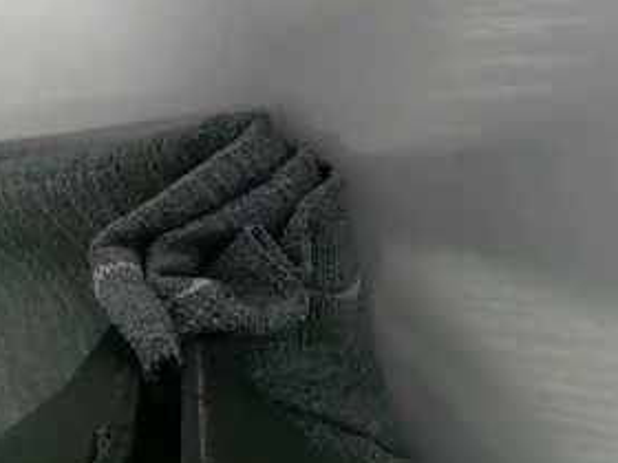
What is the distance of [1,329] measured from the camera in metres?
0.22

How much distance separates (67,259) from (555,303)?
0.11 meters

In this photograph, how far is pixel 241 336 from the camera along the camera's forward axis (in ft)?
0.45

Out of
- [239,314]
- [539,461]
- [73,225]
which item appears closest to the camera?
[239,314]

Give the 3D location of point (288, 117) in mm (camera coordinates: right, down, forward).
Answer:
(-4, -19, 150)

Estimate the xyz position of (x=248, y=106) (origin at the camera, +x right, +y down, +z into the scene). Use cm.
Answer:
(-1.1, -2.2, 15.4)

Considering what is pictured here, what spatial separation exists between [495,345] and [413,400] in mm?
24

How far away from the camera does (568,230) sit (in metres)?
0.14

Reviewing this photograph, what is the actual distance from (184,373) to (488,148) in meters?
0.06

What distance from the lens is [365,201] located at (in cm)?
15.1

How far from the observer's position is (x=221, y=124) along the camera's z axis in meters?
0.15

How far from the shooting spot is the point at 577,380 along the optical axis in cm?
14.9

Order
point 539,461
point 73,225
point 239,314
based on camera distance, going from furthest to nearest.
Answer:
point 73,225
point 539,461
point 239,314

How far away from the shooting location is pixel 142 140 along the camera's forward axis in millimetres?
167

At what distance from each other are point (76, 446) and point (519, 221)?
0.263ft

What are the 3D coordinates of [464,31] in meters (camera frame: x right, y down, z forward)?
(0.022, -0.028, 0.127)

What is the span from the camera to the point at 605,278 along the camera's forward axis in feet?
0.45

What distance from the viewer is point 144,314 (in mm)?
130

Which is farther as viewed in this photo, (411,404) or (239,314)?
(411,404)

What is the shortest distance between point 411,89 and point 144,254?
0.166 ft

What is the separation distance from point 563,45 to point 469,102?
16 mm

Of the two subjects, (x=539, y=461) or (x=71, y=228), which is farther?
(x=71, y=228)

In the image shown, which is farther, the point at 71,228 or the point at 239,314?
the point at 71,228
